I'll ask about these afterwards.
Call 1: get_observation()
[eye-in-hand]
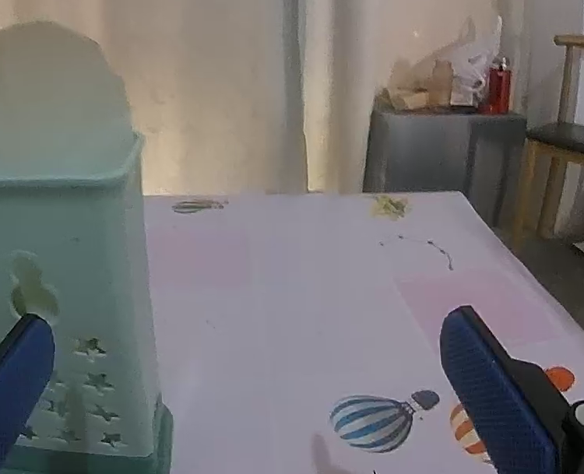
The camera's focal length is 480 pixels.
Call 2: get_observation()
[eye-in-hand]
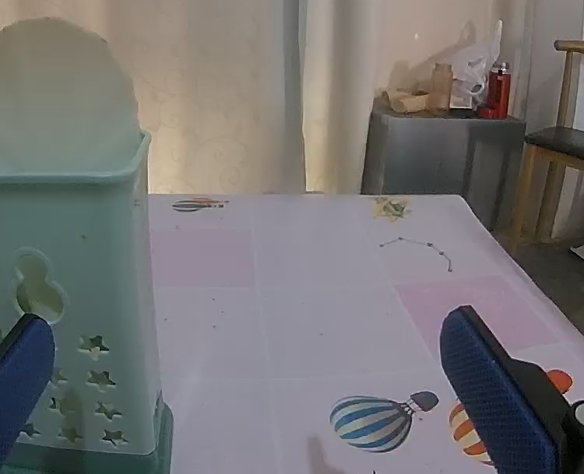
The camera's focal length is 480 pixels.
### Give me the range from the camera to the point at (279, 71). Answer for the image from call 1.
134 centimeters

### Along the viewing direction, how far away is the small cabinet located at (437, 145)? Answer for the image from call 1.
136 centimeters

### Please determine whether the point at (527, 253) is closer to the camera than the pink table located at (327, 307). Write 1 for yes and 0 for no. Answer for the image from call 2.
0

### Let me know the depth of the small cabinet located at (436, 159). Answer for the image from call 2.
138 centimeters

